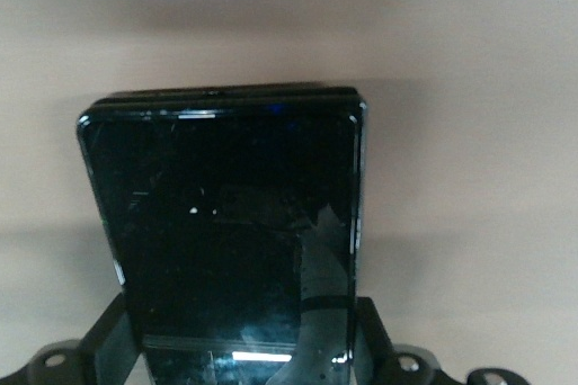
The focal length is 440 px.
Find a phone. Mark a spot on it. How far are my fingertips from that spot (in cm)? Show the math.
Where the fingertips would meet: pixel (249, 312), depth: about 16.4 cm
Phone: pixel (225, 186), depth: about 11.1 cm
Forward = object depth - fingertip depth = 11.1 - 16.4 = -5.3 cm
Right of the fingertips: about -0.2 cm
Down from the fingertips: about -5.1 cm
Total distance = sqrt(forward^2 + right^2 + down^2) = sqrt((-5.3)^2 + (-0.2)^2 + (-5.1)^2) = 7.4 cm
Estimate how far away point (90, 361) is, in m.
0.115
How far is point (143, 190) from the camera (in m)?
0.113
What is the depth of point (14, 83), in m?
0.116
